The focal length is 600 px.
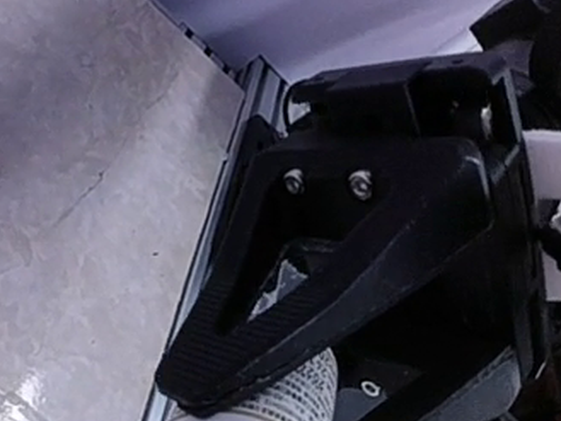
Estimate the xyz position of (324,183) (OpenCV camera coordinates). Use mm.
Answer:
(11, -6, 144)

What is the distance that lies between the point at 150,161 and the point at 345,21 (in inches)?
12.48

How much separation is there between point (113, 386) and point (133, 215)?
0.435 ft

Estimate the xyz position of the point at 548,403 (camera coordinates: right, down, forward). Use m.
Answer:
(1.519, 1.076, 3.060)

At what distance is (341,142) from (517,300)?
60 millimetres

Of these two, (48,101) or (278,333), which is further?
(48,101)

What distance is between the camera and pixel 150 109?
1.662 ft

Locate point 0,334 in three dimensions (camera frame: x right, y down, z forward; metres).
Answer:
(-0.156, 0.072, 0.309)

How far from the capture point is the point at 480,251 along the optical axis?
142 millimetres

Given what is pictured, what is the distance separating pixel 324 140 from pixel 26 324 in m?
0.246

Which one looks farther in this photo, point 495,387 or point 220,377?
point 495,387

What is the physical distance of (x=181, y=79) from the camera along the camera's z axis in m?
0.564

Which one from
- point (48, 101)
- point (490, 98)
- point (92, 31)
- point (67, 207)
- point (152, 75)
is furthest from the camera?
point (152, 75)

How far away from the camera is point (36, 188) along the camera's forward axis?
14.73 inches

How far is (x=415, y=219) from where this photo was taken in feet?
0.392

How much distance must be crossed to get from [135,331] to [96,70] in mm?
221

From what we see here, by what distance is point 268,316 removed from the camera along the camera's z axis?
117mm

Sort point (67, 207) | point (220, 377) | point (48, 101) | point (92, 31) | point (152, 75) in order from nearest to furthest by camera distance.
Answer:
point (220, 377)
point (67, 207)
point (48, 101)
point (92, 31)
point (152, 75)

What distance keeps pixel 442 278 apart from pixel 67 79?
1.224ft

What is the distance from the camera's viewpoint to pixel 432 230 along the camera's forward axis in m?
0.122

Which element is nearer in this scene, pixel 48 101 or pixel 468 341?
pixel 468 341

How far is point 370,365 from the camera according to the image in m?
0.156

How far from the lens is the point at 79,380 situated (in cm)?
33.8
